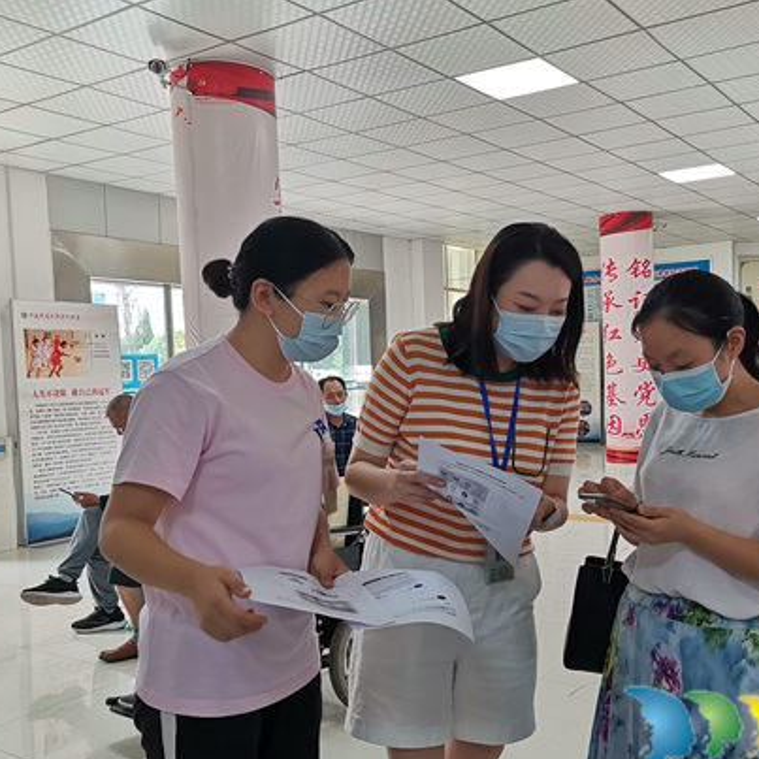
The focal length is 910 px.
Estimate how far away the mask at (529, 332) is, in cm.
163.0
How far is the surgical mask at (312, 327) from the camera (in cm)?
154.0
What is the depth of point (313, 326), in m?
1.488
